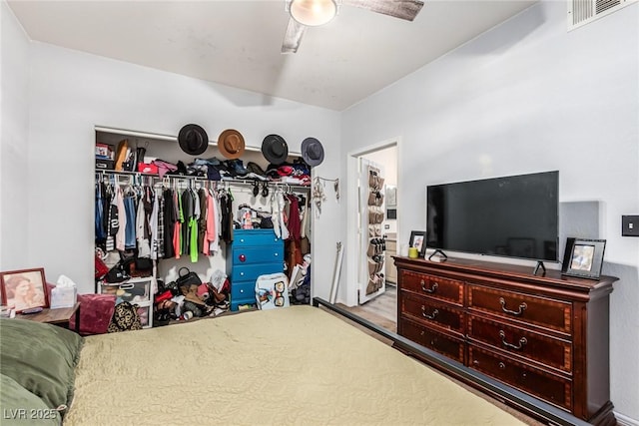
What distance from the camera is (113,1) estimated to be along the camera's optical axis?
7.11 feet

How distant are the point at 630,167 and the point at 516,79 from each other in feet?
3.22

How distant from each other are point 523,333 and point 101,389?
2156 mm

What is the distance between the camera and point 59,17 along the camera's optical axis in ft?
7.73

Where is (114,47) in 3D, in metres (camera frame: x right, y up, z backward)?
(-1.88, 1.51, -2.77)

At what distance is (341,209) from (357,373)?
3.19 meters

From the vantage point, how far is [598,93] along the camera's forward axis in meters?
1.89

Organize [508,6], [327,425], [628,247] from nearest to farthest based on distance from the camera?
[327,425], [628,247], [508,6]

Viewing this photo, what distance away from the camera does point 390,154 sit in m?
5.73

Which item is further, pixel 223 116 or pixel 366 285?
pixel 366 285

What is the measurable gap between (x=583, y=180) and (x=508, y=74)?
991mm

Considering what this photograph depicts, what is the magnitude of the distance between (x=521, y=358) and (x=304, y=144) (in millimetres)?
3153

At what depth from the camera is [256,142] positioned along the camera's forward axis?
3.73 metres

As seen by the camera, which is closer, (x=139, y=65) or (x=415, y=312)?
(x=415, y=312)

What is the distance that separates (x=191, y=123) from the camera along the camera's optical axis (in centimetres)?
335

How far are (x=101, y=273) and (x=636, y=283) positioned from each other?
14.0 ft

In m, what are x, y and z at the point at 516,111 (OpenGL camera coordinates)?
(1.50, 0.78, -2.30)

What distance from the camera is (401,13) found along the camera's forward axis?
181cm

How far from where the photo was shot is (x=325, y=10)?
66.2 inches

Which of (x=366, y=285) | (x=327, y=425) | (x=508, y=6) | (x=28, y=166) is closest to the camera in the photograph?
(x=327, y=425)

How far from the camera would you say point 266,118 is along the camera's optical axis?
3.80 m

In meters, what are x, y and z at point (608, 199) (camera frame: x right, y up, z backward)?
(1.75, 0.08, -1.83)
